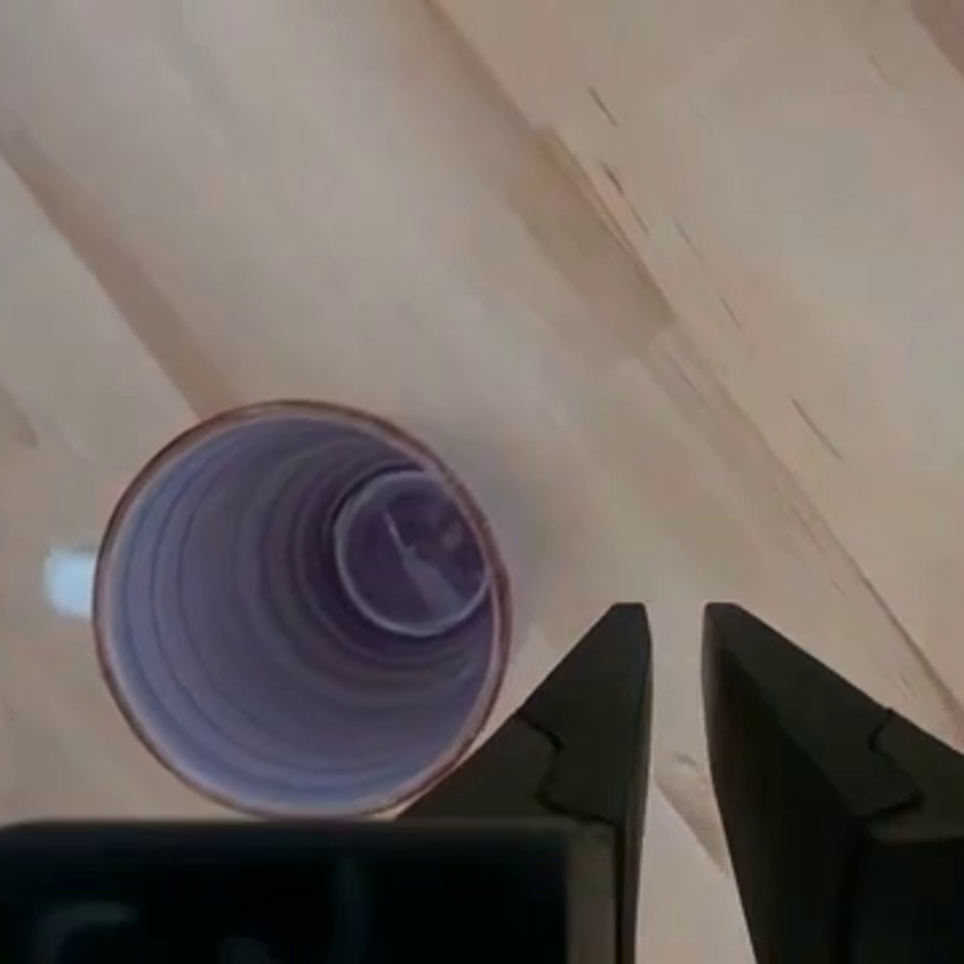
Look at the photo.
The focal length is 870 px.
Q1. Quick sanity check: is the mug at 303,609 closer than 8.9 centimetres to the end effector tips? True or false?
A1. False

